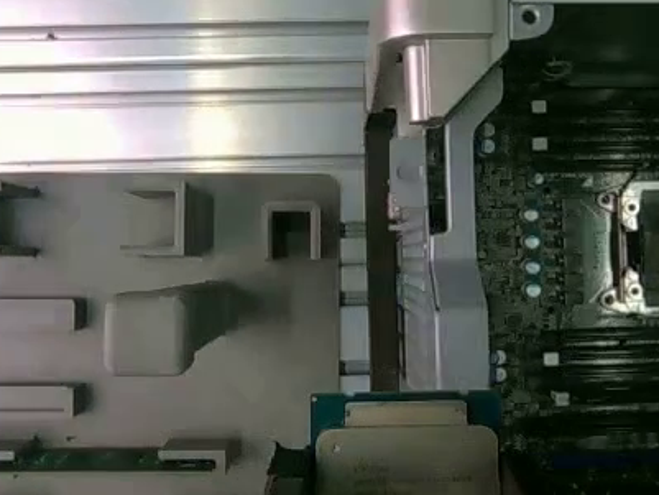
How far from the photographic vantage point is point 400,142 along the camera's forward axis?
0.224 meters

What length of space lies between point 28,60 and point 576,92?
0.315m

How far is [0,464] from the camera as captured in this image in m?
0.352

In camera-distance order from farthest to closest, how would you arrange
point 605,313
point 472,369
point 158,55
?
point 158,55, point 605,313, point 472,369

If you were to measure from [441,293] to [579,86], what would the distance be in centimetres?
20.5

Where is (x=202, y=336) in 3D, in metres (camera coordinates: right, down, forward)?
(-0.055, 0.038, 0.288)

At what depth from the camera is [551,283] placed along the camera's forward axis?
0.357 metres

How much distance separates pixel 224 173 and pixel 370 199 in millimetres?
85

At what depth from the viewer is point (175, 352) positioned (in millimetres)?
234

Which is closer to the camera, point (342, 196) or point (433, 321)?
point (433, 321)

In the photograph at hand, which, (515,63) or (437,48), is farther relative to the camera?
(515,63)

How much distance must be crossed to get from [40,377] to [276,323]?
135 millimetres

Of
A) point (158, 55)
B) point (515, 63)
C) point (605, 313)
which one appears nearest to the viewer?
point (515, 63)

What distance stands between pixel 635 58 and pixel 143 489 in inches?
13.54

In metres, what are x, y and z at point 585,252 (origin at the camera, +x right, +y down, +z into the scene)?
(0.143, 0.003, 0.355)

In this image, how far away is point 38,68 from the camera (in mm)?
383

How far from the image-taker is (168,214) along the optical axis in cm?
37.2

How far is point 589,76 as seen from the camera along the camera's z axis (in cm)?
33.8

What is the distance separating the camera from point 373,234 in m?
0.361

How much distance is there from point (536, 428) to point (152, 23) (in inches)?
12.51

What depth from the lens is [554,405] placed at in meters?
0.355

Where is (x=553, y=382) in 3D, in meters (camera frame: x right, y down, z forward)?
(0.123, 0.074, 0.354)

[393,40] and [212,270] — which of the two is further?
[212,270]
